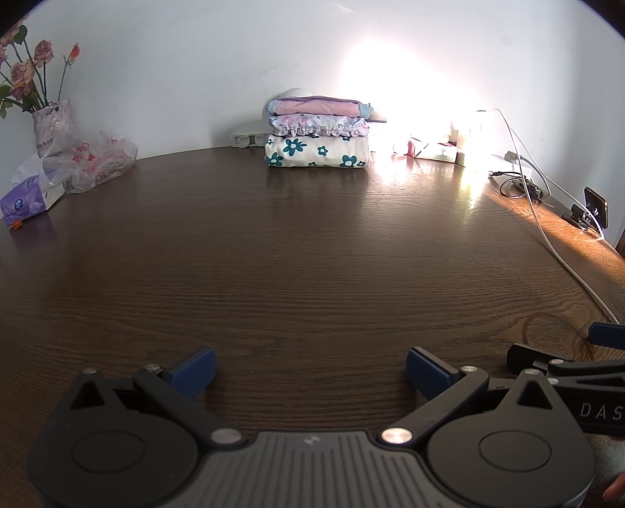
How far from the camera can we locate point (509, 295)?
0.679 ft

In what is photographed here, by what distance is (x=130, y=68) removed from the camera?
0.466 m

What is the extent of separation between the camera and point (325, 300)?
0.668 feet

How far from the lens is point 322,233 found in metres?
0.277

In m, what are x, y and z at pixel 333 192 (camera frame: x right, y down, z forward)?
(0.027, -0.117, 0.365)

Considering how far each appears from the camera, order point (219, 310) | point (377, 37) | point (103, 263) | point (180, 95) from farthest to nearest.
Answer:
point (180, 95), point (377, 37), point (103, 263), point (219, 310)

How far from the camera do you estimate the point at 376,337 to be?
178mm

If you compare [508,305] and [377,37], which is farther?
[377,37]

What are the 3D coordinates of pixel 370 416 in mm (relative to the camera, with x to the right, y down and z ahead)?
(29, 68, 135)

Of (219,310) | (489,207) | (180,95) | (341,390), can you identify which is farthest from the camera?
(180,95)

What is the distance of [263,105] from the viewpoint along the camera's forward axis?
1.879ft

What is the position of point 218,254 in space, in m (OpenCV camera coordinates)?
(-0.084, -0.025, 0.250)

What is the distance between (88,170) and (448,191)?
685 millimetres

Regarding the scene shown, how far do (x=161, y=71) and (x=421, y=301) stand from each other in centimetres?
74.3

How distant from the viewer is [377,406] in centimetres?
14.0

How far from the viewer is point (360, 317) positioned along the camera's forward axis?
0.628 ft

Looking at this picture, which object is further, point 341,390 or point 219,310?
point 219,310

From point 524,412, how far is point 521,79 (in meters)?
0.833

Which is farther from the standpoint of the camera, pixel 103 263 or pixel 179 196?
pixel 179 196

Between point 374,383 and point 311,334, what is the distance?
5.1cm

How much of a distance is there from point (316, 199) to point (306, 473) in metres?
0.330

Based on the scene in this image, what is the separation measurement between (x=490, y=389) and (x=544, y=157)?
2.880 feet

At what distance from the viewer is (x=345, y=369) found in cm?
15.9
